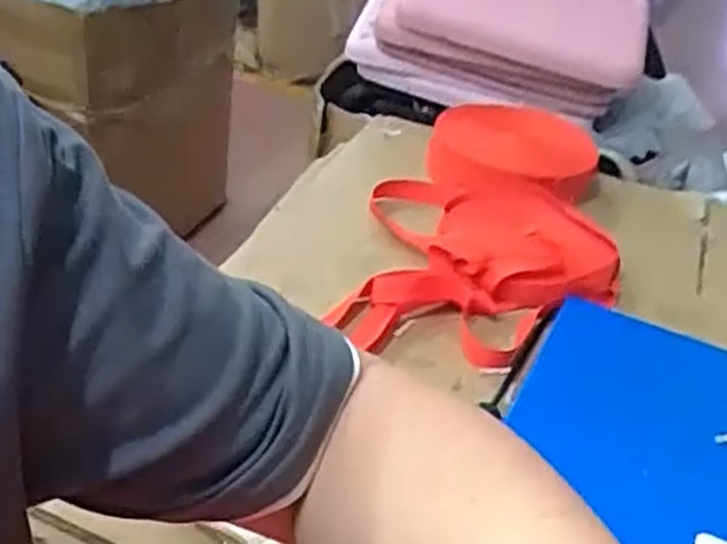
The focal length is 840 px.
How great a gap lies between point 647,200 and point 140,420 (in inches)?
31.86

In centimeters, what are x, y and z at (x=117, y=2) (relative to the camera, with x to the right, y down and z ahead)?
(-45.6, -49.7, 154.6)

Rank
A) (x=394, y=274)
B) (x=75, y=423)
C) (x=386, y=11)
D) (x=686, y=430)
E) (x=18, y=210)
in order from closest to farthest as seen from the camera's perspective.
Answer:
1. (x=18, y=210)
2. (x=75, y=423)
3. (x=686, y=430)
4. (x=394, y=274)
5. (x=386, y=11)

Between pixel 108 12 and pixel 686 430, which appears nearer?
pixel 686 430

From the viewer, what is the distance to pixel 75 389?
0.838ft

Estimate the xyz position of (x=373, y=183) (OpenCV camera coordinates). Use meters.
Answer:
(0.011, -0.096, 0.919)

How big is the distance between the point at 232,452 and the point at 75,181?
105 mm

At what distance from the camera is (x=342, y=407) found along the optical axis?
0.31 meters

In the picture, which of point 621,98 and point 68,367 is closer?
point 68,367

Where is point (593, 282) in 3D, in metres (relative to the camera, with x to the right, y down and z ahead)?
(0.210, 0.010, 0.773)

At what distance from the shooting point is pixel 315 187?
1015 mm

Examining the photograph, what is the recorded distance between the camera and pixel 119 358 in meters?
0.26

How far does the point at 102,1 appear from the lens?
5.167ft

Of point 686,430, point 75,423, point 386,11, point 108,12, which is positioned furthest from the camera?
point 108,12

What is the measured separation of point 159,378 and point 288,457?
0.06m

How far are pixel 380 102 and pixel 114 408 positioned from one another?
3.159 ft

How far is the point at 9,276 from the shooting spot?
236 mm

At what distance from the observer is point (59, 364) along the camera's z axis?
0.822 feet

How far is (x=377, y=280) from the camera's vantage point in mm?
744

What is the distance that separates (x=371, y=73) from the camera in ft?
3.73

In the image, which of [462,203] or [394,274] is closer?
[394,274]

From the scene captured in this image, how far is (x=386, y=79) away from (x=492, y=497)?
95.4cm

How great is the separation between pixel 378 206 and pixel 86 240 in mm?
656
